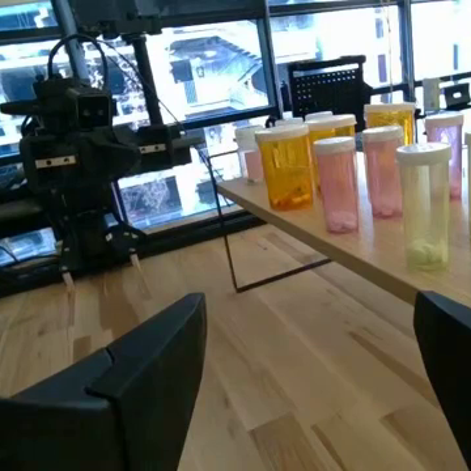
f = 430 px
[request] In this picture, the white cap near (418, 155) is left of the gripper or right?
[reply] Hmm, right.
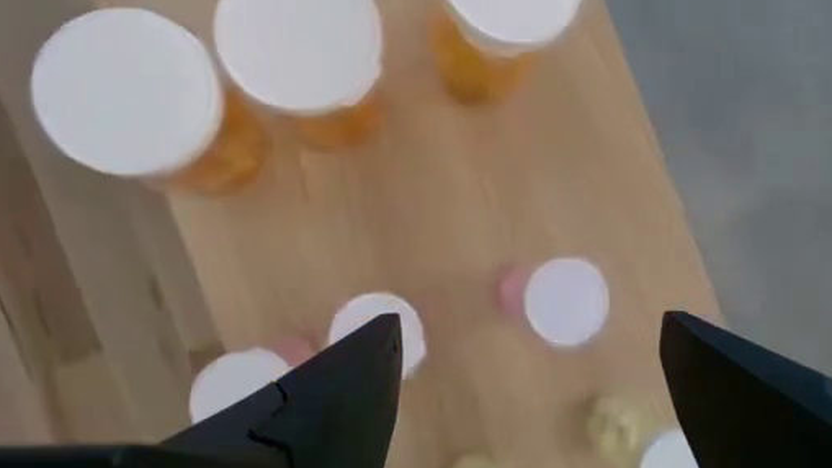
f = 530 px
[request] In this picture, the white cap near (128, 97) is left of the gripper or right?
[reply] Hmm, left.
